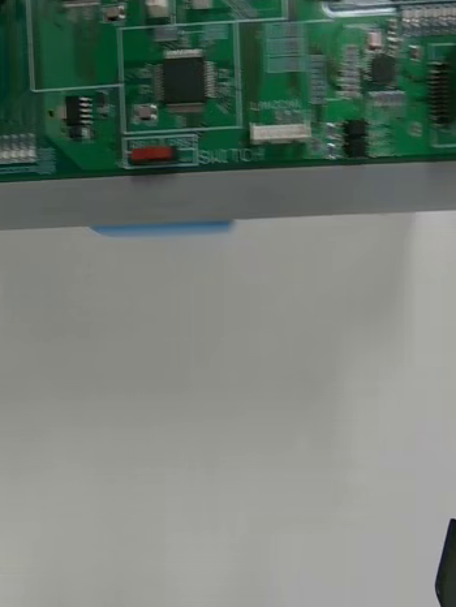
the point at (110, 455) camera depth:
0.268 m
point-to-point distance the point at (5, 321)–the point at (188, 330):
0.096 m
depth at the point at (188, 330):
0.261 m
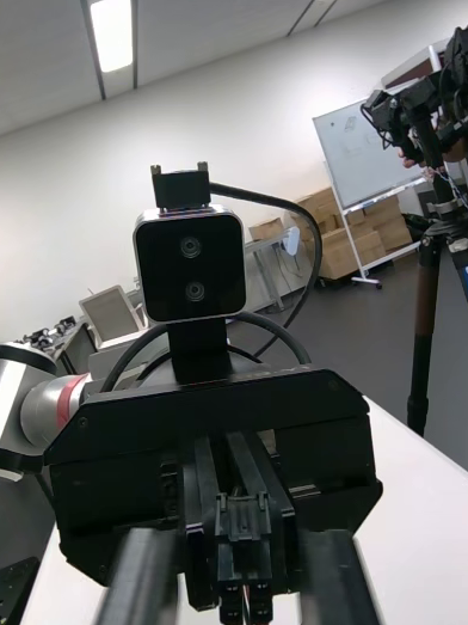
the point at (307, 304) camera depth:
4.688 m
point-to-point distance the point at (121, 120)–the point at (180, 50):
0.883 m
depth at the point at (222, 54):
4.644 m
